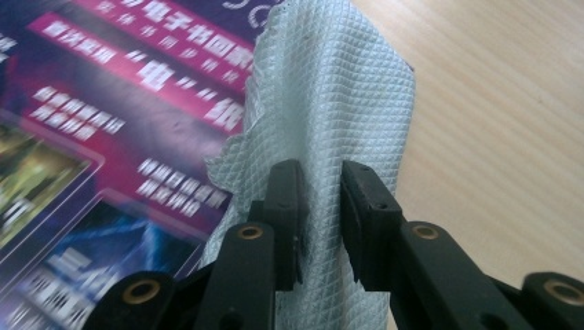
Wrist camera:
| the spot at pixel (311,201) camera distance (meters) | 0.08 |
| the spot at pixel (335,241) or the spot at pixel (526,114) in front | spot at pixel (335,241) |
| the pale quilted cloth @ (331,103) depth (from camera) (meters) | 0.09 |
| farther item, the spot at pixel (340,74) vs the spot at pixel (550,187) | spot at pixel (550,187) |
